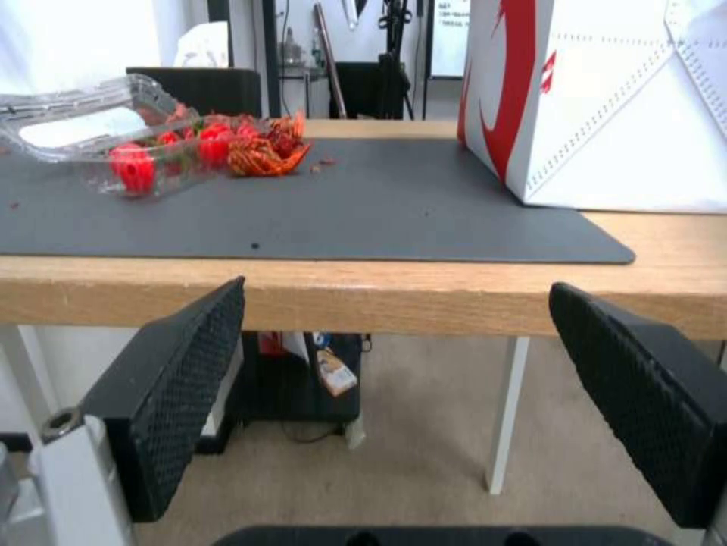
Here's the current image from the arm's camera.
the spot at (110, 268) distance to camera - 0.22 m
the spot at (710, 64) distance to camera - 0.27 m
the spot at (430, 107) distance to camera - 2.69 m
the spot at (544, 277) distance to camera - 0.21 m
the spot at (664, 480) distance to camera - 0.08 m
